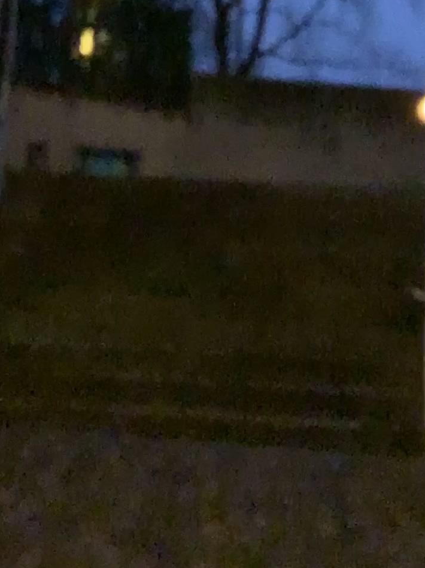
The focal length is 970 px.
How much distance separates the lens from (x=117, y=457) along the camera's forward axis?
4.69 metres

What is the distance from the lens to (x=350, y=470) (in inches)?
182

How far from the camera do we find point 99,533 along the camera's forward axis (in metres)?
3.59

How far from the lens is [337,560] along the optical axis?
343 cm
